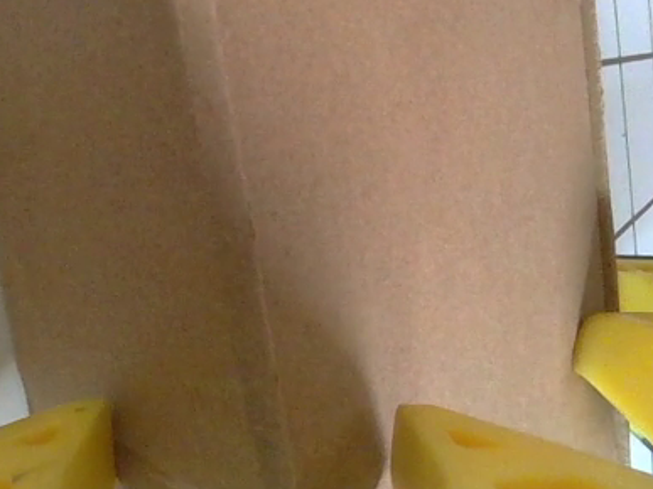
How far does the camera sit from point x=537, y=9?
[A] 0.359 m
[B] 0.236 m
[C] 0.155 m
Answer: [C] 0.155 m
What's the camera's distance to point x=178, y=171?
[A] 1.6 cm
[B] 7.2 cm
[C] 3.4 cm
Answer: [B] 7.2 cm
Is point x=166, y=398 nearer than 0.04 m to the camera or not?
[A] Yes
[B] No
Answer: [B] No
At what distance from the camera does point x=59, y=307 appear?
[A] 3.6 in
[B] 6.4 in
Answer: [A] 3.6 in
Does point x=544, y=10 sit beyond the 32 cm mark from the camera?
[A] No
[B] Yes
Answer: [A] No
